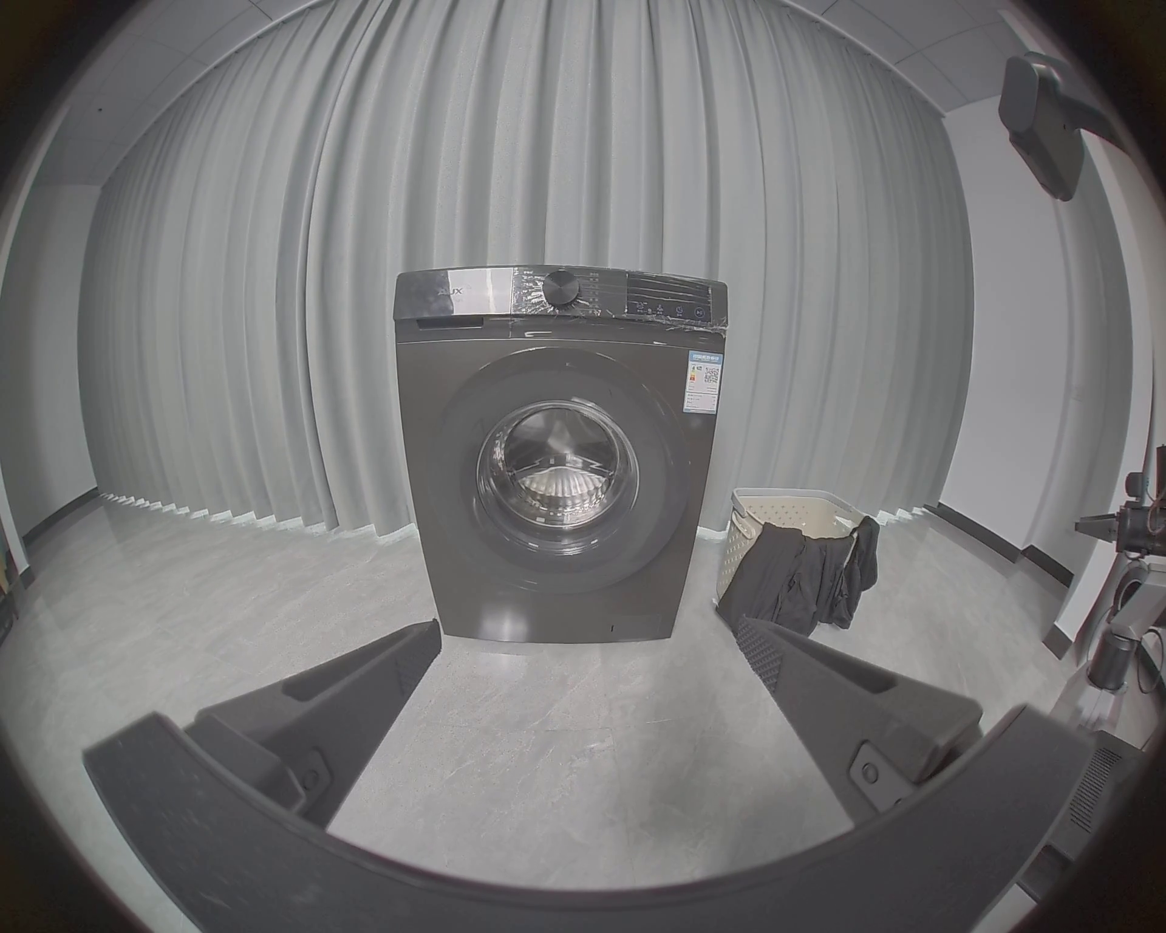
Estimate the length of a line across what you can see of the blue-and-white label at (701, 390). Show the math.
Actual size ≈ 11.0 cm
Edges: (699, 413), (706, 352)
Size in the image = √((706 − 699)² + (413 − 352)²) = 61 px
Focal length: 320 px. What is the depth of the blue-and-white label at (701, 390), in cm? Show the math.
Distance from the camera = focal length × actual size / size in the image = 320 × 11.0 / 61 = 57.7 cm
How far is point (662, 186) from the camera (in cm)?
87.2
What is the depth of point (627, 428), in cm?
53.9
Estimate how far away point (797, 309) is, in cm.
99.0
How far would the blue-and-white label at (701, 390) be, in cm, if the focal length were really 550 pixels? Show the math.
Distance from the camera = focal length × actual size / size in the image = 550 × 11.0 / 61 = 99.2 cm
